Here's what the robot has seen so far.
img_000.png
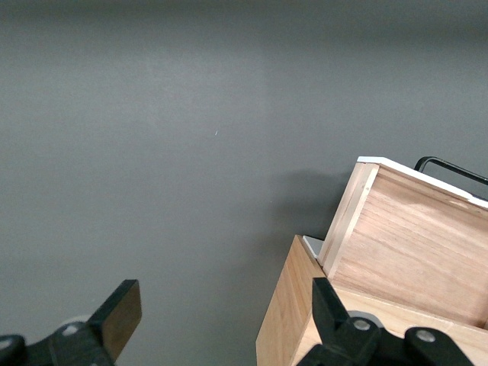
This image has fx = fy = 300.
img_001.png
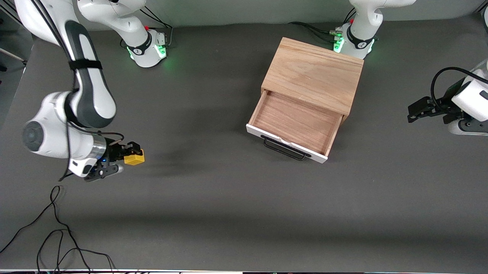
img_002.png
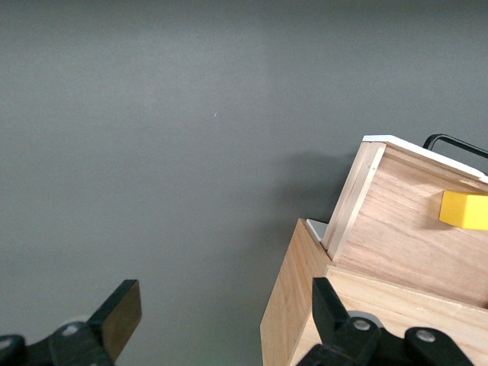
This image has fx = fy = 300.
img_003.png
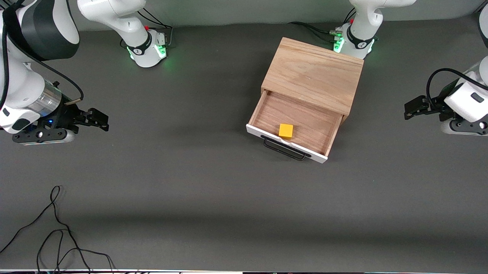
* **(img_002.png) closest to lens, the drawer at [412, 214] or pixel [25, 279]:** the drawer at [412, 214]
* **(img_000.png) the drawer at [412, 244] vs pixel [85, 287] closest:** the drawer at [412, 244]
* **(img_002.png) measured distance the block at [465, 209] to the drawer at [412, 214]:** 7 cm
